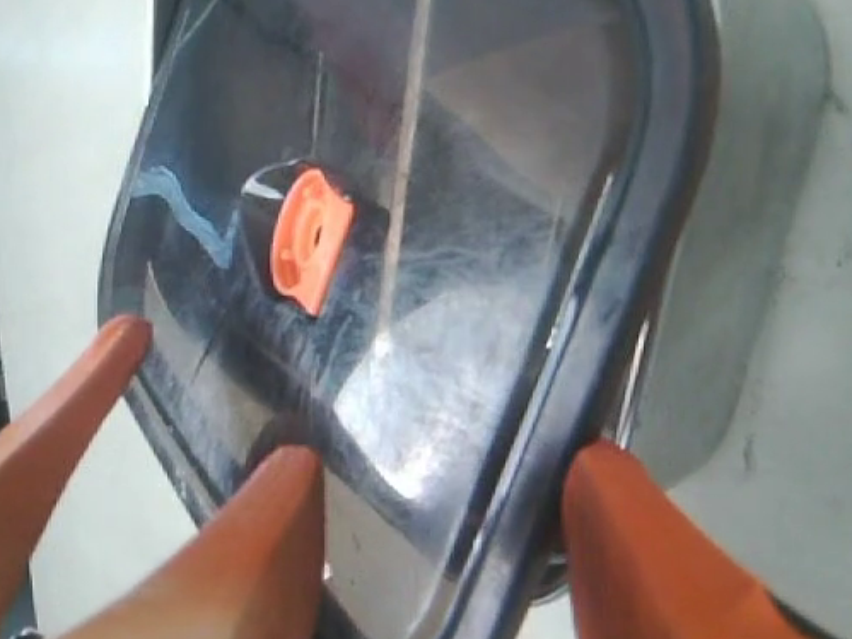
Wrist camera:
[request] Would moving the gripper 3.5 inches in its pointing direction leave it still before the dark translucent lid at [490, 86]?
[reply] no
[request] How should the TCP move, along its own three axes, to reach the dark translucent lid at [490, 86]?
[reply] right: 0.3 inches, up: 2.1 inches, forward: 1.6 inches
